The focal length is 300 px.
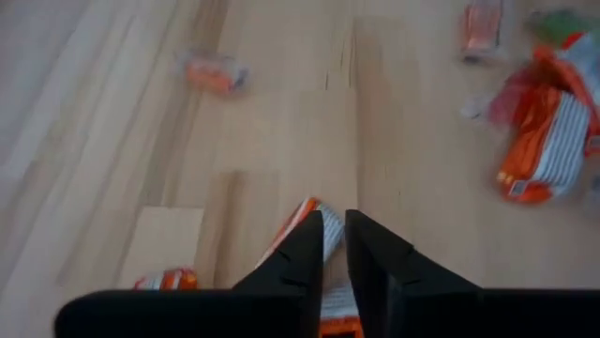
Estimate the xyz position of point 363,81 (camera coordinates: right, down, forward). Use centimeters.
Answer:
(4.4, -6.4, 21.6)

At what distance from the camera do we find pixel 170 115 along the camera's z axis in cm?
22.0

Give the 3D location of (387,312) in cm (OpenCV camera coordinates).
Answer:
(1.9, 3.0, 6.5)

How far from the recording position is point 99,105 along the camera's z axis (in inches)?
9.13

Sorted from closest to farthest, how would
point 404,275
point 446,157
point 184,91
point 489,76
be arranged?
point 404,275
point 446,157
point 489,76
point 184,91

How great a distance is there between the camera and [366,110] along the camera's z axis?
205mm

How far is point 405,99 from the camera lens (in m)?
0.20

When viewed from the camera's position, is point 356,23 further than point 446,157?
Yes

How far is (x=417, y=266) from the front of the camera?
6.5cm

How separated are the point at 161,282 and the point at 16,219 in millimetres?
123

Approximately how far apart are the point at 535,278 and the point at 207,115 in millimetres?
218

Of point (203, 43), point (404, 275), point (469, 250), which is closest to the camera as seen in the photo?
point (404, 275)

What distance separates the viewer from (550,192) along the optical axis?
6.20 inches

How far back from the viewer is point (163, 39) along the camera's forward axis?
25.7 cm

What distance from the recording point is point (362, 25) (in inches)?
9.46

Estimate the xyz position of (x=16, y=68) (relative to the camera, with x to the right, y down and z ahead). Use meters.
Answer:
(-0.247, -0.090, 0.260)

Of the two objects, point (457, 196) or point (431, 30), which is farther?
point (431, 30)

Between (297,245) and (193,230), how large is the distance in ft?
0.40

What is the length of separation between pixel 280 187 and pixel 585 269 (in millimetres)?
163

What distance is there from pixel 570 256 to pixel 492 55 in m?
0.14

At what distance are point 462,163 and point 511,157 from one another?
0.03 metres

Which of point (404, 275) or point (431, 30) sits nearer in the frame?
point (404, 275)

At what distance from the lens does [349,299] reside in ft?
0.46
